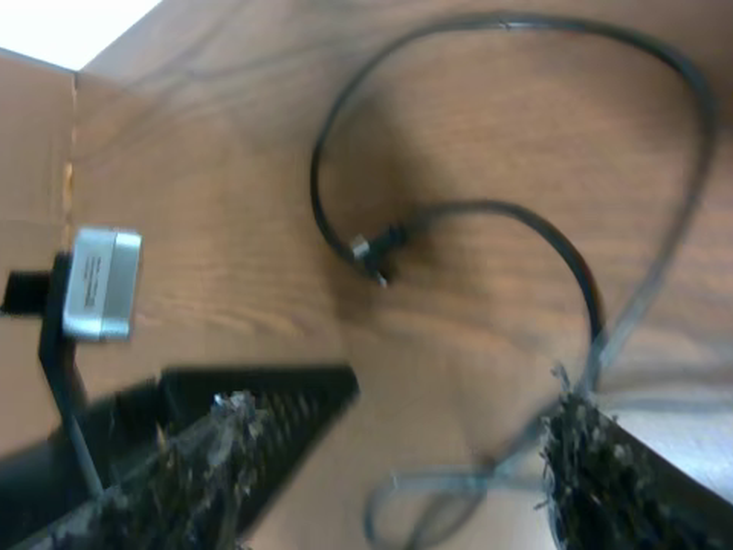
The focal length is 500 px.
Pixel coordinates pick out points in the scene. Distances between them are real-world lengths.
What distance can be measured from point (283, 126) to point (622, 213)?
0.260 m

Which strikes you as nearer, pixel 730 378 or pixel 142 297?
pixel 730 378

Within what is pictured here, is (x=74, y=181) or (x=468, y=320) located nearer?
(x=468, y=320)

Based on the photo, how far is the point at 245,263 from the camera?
0.410 meters

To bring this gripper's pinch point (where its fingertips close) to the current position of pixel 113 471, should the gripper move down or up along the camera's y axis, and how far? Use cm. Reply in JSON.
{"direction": "down", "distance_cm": 3.0}

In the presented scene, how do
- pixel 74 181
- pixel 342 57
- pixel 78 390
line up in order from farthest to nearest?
pixel 74 181, pixel 342 57, pixel 78 390

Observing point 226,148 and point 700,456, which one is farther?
point 226,148

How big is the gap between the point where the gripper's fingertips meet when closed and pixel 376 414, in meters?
0.219

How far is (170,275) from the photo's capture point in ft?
1.630

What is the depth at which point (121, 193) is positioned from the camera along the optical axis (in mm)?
586

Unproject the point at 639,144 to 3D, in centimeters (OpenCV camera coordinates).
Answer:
(12.0, -5.7, 21.2)

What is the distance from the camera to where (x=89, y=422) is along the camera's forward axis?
0.547ft

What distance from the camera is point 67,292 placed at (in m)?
0.190

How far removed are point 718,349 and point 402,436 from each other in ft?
0.561

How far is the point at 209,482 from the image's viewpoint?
0.248 feet

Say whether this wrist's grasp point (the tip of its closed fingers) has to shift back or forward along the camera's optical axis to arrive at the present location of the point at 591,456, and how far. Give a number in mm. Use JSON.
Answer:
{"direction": "back", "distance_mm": 22}

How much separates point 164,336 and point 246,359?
141mm

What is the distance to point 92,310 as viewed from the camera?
7.47 inches

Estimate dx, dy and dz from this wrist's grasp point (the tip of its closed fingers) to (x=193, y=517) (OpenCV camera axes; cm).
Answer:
(-2.8, 0.0, -2.4)

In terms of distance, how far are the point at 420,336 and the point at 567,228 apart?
0.103 meters

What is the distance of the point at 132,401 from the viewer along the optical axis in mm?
178

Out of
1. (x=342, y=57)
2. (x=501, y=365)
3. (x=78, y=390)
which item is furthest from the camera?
(x=342, y=57)

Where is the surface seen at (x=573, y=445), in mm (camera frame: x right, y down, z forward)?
(33, 27, 78)

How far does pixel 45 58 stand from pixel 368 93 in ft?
1.973

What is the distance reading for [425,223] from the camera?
0.289 metres

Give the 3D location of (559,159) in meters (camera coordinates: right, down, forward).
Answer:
(0.094, -0.056, 0.236)
